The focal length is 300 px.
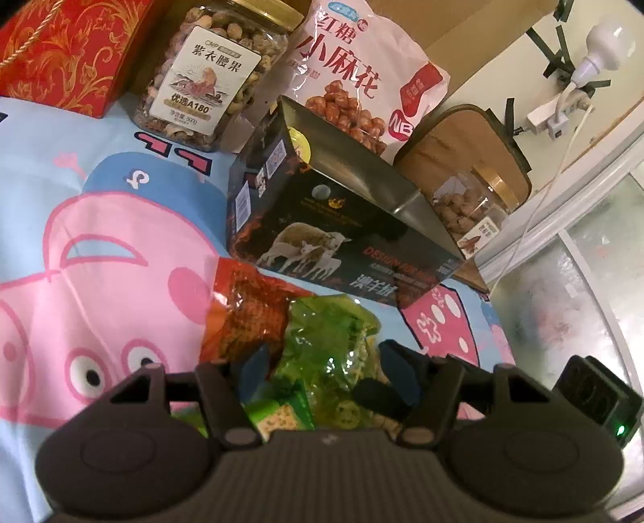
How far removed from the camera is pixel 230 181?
238 mm

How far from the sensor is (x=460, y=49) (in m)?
0.301

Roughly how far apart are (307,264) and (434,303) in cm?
22.4

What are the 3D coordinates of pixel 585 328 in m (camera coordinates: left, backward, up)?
(-0.566, -0.477, -0.113)

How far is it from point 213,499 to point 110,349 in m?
0.106

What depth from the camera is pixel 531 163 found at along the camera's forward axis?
514 millimetres

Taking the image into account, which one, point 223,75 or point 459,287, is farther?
point 459,287

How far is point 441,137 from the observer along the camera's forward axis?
0.419 m

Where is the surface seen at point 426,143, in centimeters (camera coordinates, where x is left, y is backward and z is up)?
(-15.5, -42.7, 21.2)

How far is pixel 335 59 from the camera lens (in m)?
0.239

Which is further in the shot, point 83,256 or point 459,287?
point 459,287

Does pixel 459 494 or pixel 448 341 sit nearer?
pixel 459 494

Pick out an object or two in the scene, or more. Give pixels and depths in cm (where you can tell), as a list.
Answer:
- red gift bag (68, 52)
- cartoon-print cloth (120, 250): 13.8 cm
- red packet (245, 305): 16.8 cm
- black box (342, 225): 19.2 cm
- pink snack bag (362, 68): 25.3 cm
- cashew jar (209, 81): 18.9 cm

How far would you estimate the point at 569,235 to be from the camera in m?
0.541

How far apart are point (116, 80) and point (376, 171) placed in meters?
0.276

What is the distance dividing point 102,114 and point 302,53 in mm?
195

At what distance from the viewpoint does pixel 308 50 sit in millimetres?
231

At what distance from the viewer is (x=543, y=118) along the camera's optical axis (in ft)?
1.205
